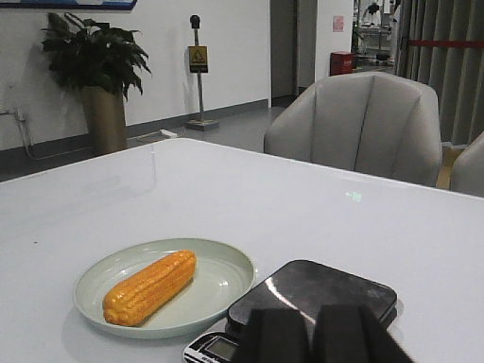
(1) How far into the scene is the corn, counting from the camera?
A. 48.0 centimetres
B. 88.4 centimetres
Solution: A
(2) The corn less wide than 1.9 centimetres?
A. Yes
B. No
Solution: B
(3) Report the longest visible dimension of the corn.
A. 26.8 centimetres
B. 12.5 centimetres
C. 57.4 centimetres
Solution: B
